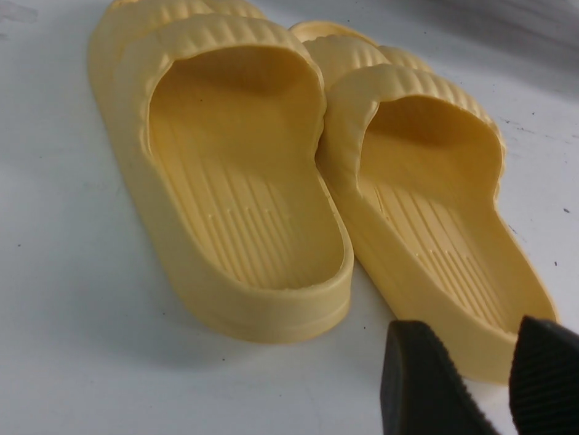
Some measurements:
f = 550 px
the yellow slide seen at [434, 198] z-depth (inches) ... 12
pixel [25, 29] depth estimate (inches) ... 12
